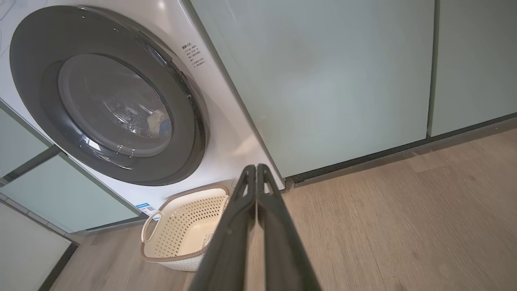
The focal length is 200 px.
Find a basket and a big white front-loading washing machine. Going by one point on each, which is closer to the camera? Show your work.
Basket: pixel (175, 245), depth ≈ 67.0 cm
Big white front-loading washing machine: pixel (114, 83), depth ≈ 47.0 cm
Comparison: 47.0 < 67.0
Closer to the camera: big white front-loading washing machine
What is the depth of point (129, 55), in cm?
38.6
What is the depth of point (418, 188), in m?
0.515
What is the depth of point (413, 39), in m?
0.376
